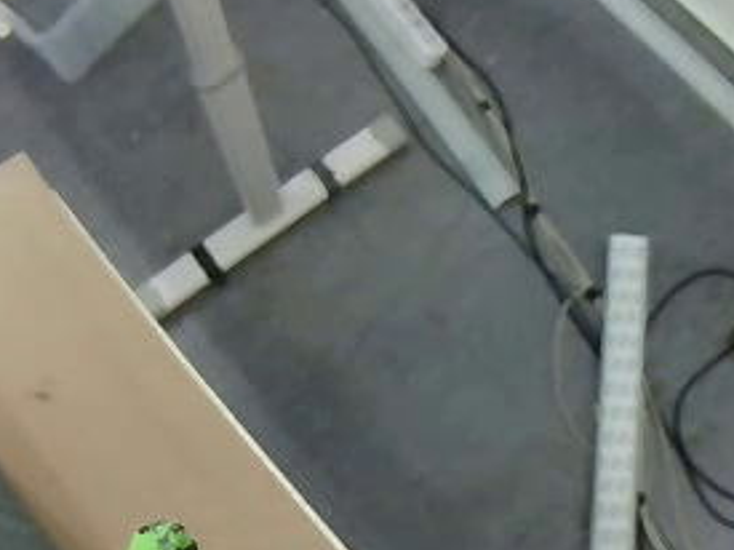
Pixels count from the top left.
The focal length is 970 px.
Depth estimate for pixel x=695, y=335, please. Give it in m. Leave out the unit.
1.42
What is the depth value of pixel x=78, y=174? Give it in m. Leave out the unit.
1.59
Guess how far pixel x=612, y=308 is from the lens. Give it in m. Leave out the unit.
1.42
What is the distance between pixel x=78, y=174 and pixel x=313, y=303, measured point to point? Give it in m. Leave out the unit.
0.47
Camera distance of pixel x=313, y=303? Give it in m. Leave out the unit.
1.49
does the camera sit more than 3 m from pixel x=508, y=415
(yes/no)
no
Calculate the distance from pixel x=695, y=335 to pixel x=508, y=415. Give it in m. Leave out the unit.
0.31
